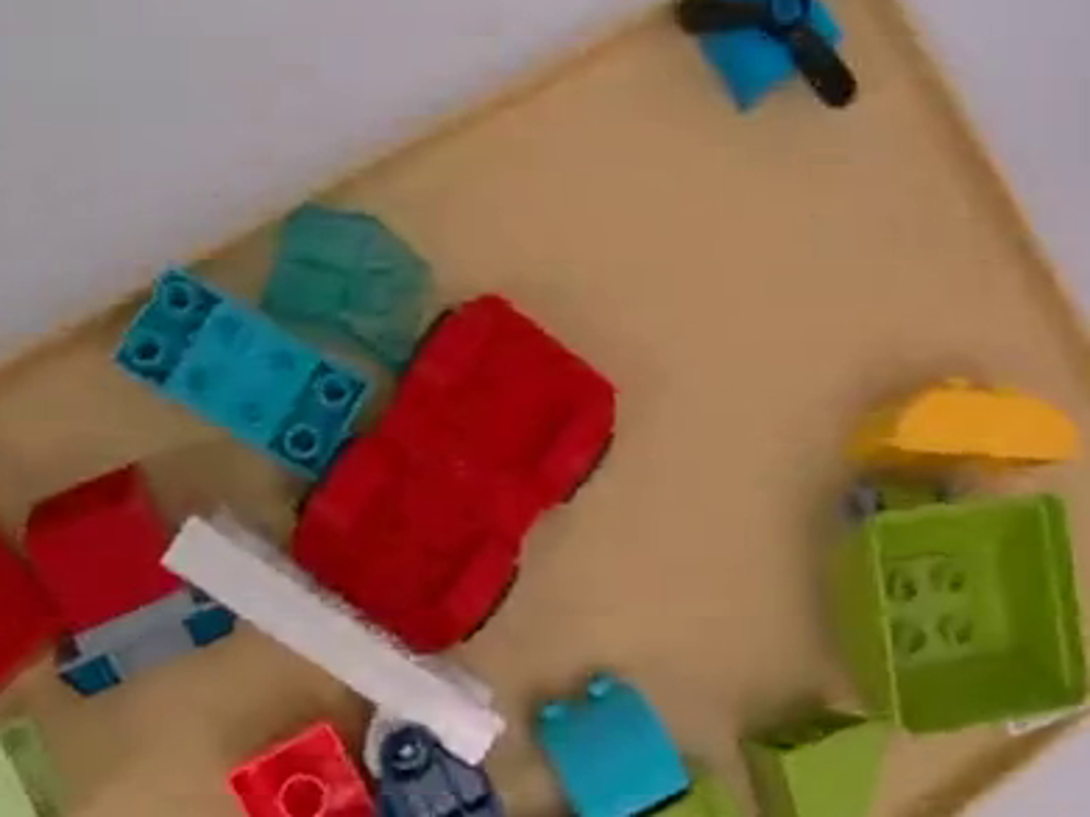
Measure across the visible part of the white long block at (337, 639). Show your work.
True size ~ 9.9 cm
Edge pixels: (176, 534), (494, 741)
Apparent size = sqrt((494 - 176)**2 + (741 - 534)**2) = 379 px
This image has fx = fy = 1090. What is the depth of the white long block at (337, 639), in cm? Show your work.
Distance = focal length * true size / apparent size = 1090 * 9.9 / 379 = 28.5 cm
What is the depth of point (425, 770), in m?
0.293
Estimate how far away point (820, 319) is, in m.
0.358
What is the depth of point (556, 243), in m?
0.342
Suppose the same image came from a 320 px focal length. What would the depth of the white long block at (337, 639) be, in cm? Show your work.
Distance = focal length * true size / apparent size = 320 * 9.9 / 379 = 8.4 cm
